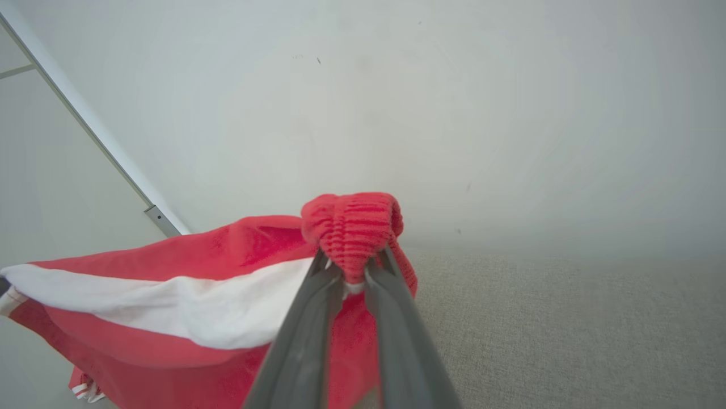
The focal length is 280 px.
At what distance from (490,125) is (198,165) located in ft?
2.40

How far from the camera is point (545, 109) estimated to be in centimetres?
31.6

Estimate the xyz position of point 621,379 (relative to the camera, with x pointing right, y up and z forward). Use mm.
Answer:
(175, -117, 176)

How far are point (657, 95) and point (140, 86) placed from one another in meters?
0.96

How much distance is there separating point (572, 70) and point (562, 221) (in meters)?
0.20

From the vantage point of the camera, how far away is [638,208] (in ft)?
1.07

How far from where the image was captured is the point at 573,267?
0.27m

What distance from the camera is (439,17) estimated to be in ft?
1.04

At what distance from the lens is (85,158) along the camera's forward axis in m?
0.71

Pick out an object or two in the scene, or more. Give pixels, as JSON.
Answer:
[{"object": "shorts", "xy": [170, 295]}]

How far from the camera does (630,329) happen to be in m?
0.20

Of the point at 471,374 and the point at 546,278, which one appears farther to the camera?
the point at 546,278

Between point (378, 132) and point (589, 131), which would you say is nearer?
point (589, 131)

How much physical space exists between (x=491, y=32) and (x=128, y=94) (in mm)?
872

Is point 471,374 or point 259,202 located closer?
point 471,374

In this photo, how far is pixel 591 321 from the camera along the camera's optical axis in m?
0.21

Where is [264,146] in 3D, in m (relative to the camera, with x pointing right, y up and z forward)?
(-0.207, 0.122, 0.594)

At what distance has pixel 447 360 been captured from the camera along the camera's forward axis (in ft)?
0.73
